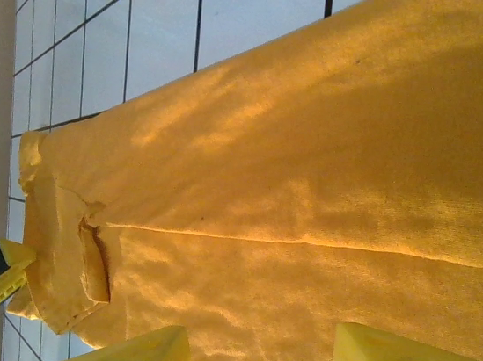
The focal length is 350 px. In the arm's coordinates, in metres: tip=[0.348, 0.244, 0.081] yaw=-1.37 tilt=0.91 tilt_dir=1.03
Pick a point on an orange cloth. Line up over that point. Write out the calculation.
Orange cloth: at (337, 175)
Spot straight below the gripper: (371, 310)
Gap right in the picture ≈ -0.012 m
Gap up in the picture ≈ 0.058 m
Picture right, in the arm's axes = (cos(yaw), sin(yaw)) = (cos(-1.37), sin(-1.37)) = (0.199, -0.980)
Picture up, in the arm's axes = (-sin(yaw), cos(yaw)) = (0.980, 0.199)
Move = gap right × picture right + gap up × picture up = -0.012 × (0.199, -0.980) + 0.058 × (0.980, 0.199) = (0.054, 0.023) m
Target = tip + move = (0.348, 0.244) + (0.054, 0.023) = (0.402, 0.267) m
Distance to move = √(0.054² + 0.023²) = 0.059 m
Lined up to begin with (within 0.02 m)? 0.059 ≥ 0.02, so no
